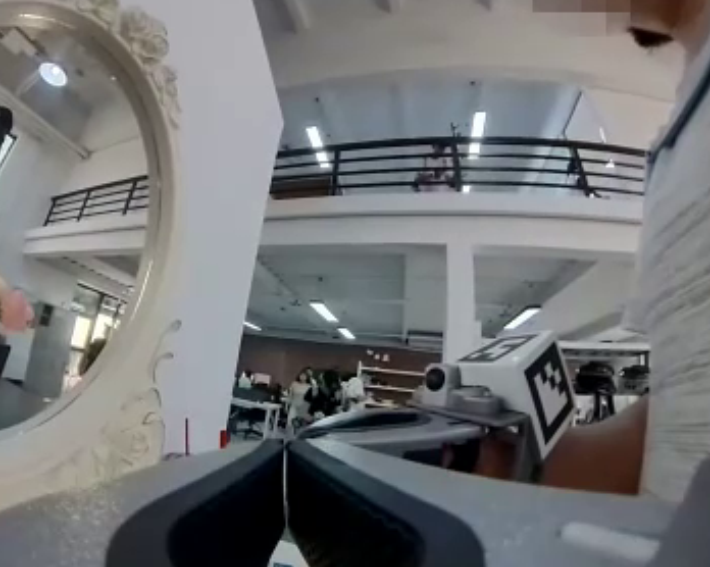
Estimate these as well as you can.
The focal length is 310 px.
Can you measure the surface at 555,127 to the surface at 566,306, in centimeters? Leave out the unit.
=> 306.4
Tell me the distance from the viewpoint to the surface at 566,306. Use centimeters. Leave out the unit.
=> 363.4
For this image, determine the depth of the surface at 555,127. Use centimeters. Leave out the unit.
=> 459.7
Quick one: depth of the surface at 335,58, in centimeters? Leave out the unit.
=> 382.1
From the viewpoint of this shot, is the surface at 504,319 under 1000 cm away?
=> Yes.
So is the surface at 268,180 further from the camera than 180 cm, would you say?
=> No.
